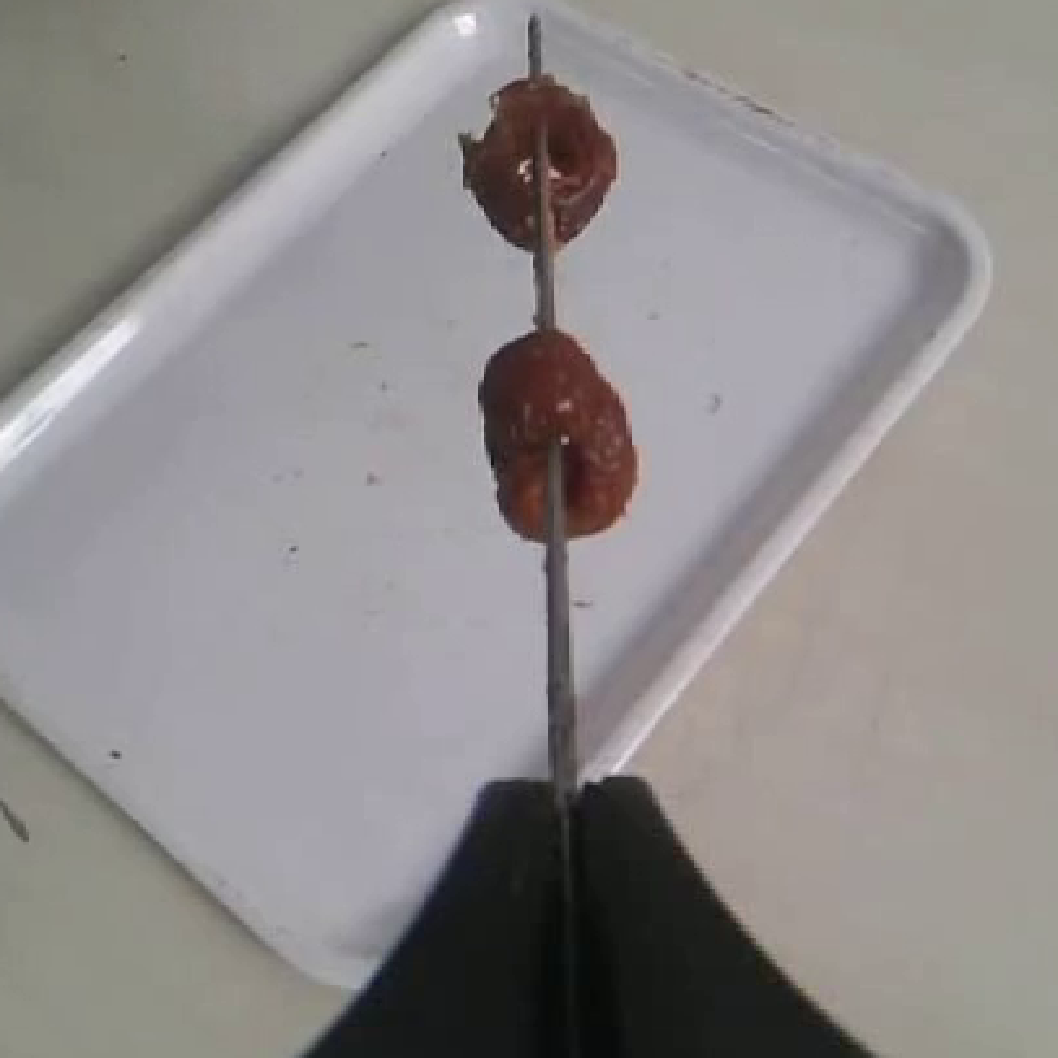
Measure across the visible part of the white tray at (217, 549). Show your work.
Real size ≈ 25.8 cm
Opposite edges: (104, 789), (775, 118)
Size in the image = sqrt((775 - 104)^2 + (789 - 118)^2) = 949 px
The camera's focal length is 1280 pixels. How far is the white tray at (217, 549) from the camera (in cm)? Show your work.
Distance = focal length * real size / size in the image = 1280 * 25.8 / 949 = 34.8 cm
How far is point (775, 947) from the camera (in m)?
0.28
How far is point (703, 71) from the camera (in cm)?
38.6
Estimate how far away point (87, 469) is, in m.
0.35
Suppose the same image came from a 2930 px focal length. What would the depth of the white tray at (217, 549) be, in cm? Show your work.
Distance = focal length * real size / size in the image = 2930 * 25.8 / 949 = 79.7 cm
